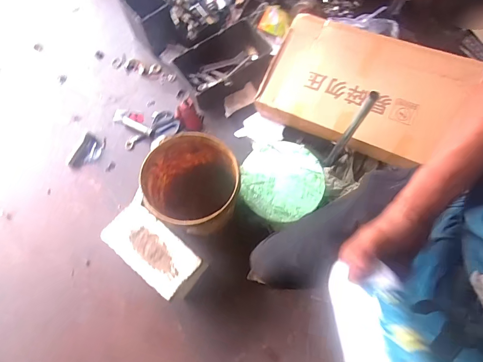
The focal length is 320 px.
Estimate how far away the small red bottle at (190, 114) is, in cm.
139.4
